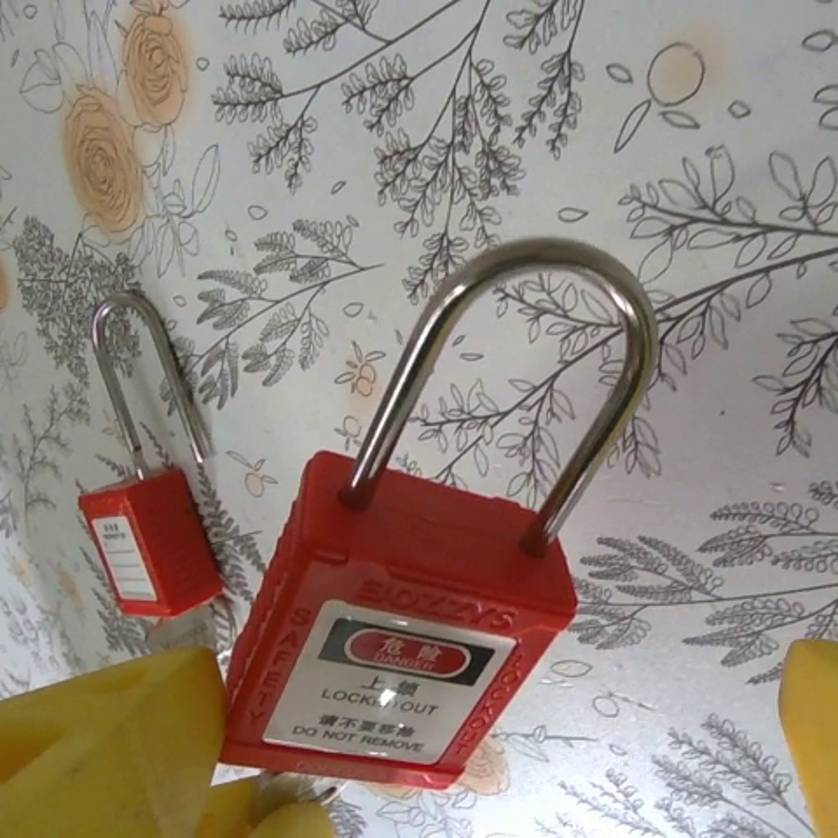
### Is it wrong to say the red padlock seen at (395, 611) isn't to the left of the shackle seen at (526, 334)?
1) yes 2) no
1)

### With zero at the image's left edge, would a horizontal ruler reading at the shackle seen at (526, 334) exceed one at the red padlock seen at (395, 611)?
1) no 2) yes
2)

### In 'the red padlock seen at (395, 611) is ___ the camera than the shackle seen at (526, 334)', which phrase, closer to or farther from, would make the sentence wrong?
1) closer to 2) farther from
2)

